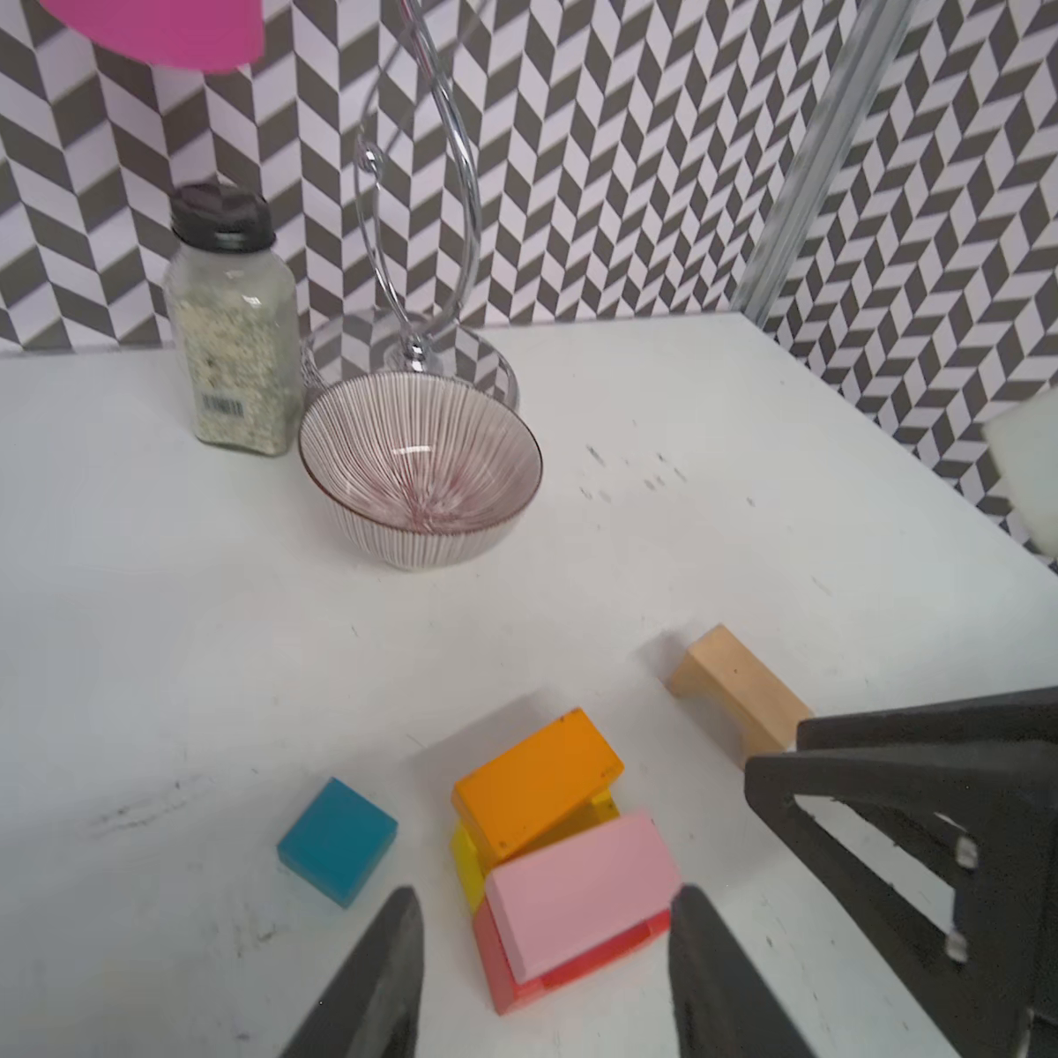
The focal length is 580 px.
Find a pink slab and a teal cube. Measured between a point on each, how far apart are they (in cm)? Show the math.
Pink slab: pixel (581, 884), depth ≈ 19.0 cm
Teal cube: pixel (339, 852), depth ≈ 20.6 cm
Gap across the image ≈ 8.3 cm
Depth gap = 20.6 − 19.0 = 1.6 cm
Total distance = √(gap across the image² + depth gap²) = √(8.3² + 1.6²) = 8.5 cm
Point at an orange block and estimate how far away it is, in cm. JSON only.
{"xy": [534, 792], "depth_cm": 20.7}
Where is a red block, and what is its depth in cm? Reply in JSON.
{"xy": [539, 984], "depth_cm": 18.7}
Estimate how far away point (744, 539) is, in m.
0.398
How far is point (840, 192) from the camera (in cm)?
59.6
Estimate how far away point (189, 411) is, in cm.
34.9
